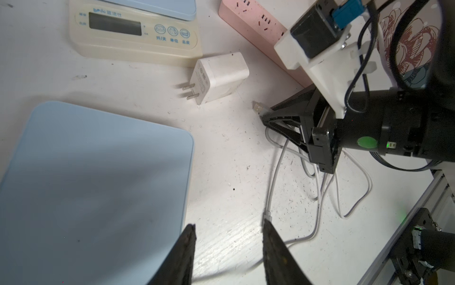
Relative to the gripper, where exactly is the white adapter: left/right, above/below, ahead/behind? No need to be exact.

left 0.01 m, up 0.07 m, forward 0.12 m

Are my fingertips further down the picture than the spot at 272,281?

no

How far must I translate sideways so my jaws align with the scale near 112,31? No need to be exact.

left 0.12 m

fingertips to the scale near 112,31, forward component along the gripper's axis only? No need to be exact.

roughly 0.14 m

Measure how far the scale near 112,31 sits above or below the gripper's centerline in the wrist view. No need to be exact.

up 0.11 m

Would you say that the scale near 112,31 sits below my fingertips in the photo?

no

